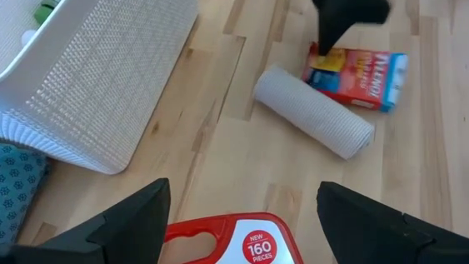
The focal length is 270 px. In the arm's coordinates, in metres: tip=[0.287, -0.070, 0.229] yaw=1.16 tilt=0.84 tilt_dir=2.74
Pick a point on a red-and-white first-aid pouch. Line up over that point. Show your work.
Red-and-white first-aid pouch: at (254, 261)
Where the gripper would land: (231, 245)
Gap right in the picture ≈ 0.020 m
Gap up in the picture ≈ -0.014 m
Picture right, in the arm's axes = (cos(yaw), sin(yaw)) = (cos(1.16), sin(1.16)) = (0.399, 0.917)
Picture up, in the arm's axes = (-sin(yaw), cos(yaw)) = (-0.917, 0.399)
Move = gap right × picture right + gap up × picture up = 0.020 × (0.399, 0.917) + (-0.014) × (-0.917, 0.399) = (0.021, 0.013) m
New position = tip + move = (0.287, -0.070) + (0.021, 0.013) = (0.308, -0.057) m
Distance to move = √(0.021² + 0.013²) = 0.025 m
Lined up before the move (within 0.02 m)? 0.025 ≥ 0.02, so no
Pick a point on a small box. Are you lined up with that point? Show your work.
Small box: at (358, 77)
Where the gripper would land: (231, 245)
Gap right in the picture ≈ 0.186 m
Gap up in the picture ≈ 0.231 m
Picture right, in the arm's axes = (cos(yaw), sin(yaw)) = (cos(1.16), sin(1.16)) = (0.399, 0.917)
Picture up, in the arm's axes = (-sin(yaw), cos(yaw)) = (-0.917, 0.399)
Move = gap right × picture right + gap up × picture up = 0.186 × (0.399, 0.917) + 0.231 × (-0.917, 0.399) = (-0.138, 0.263) m
New position = tip + move = (0.287, -0.070) + (-0.138, 0.263) = (0.149, 0.193) m
Distance to move = √((-0.138)² + 0.263²) = 0.297 m
Lined up (within 0.02 m)? 0.297 ≥ 0.02, so no
